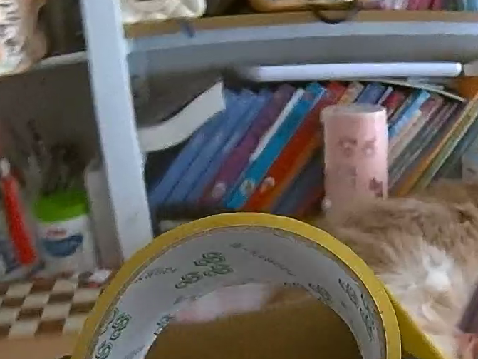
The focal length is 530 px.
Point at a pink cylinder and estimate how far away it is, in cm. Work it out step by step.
Location: (355, 155)
Endpoints: (324, 159), (387, 158)
Span in pixels = √((387 − 324)² + (159 − 158)²) = 63 px
Real span ≈ 7.9 cm
Distance from the camera = focal length × real span / span in pixels = 530 × 7.9 / 63 = 66.5 cm
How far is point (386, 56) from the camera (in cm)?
74.0
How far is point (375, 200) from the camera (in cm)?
58.2
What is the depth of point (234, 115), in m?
0.68
